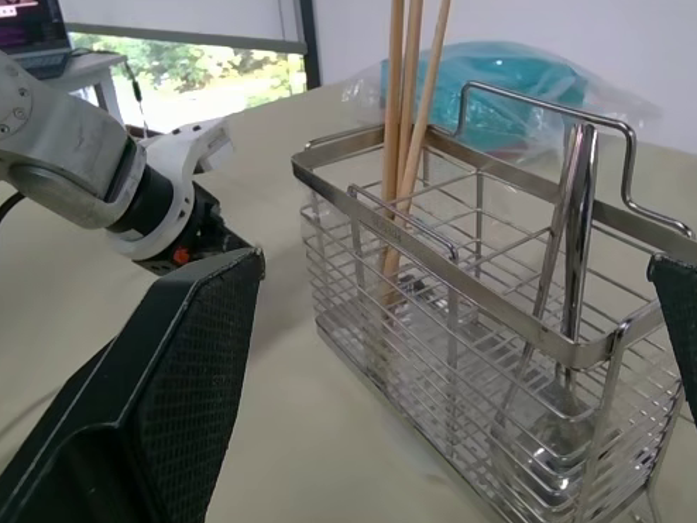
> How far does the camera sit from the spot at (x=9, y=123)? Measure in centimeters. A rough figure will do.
About 26 centimeters.
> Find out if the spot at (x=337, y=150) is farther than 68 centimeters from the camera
No.
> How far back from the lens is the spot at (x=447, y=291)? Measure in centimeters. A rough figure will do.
About 22 centimeters.
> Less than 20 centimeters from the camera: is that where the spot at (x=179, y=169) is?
No.
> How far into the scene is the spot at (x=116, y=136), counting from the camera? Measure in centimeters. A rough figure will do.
About 31 centimeters.
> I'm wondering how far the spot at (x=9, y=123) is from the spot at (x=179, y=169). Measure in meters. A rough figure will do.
About 0.10 meters.
